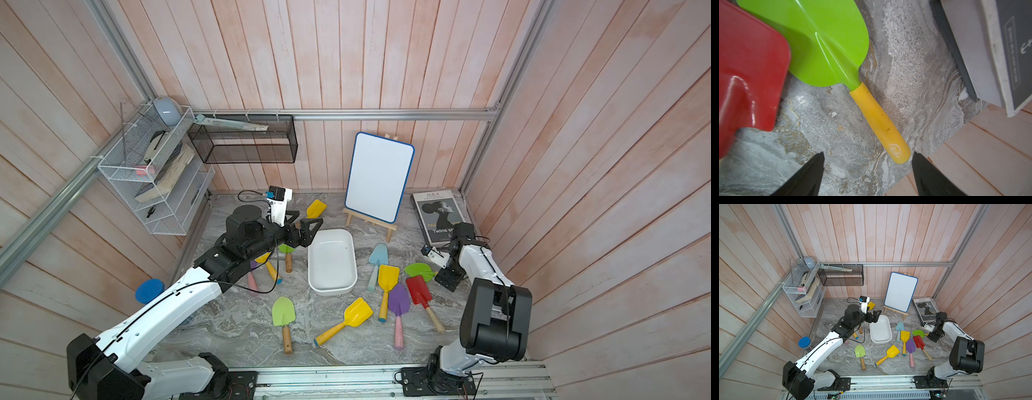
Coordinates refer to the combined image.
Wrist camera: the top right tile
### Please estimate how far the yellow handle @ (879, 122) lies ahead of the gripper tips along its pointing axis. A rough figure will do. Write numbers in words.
Three centimetres

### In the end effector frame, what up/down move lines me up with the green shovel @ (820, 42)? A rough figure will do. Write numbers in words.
Up: eight centimetres

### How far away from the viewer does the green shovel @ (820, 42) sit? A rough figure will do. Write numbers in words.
Nine centimetres

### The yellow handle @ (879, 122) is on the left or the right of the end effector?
Right

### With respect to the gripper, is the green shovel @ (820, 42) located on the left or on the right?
Left

